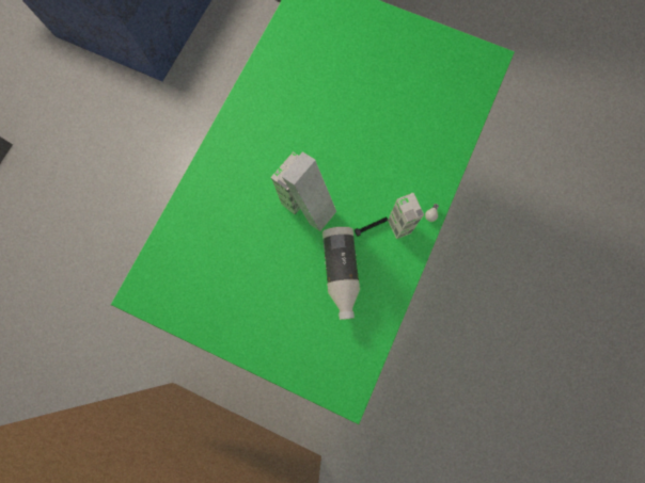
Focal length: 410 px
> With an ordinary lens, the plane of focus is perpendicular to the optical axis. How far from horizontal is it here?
14°.
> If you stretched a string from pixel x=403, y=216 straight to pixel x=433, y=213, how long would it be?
13.2 cm.
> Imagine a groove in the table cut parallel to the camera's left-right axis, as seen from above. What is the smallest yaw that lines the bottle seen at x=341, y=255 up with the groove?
85°.
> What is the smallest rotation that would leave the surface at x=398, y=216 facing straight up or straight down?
89°.
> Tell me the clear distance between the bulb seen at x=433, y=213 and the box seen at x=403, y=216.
4.2 cm.
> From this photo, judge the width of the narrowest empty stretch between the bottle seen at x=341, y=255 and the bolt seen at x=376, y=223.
0.8 cm.
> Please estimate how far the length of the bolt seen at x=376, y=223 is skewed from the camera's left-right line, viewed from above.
25°.
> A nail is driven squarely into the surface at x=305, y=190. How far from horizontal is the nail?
14°.
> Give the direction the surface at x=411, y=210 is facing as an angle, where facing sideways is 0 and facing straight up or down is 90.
90°.
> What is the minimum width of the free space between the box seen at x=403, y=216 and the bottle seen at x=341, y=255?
8.5 cm.
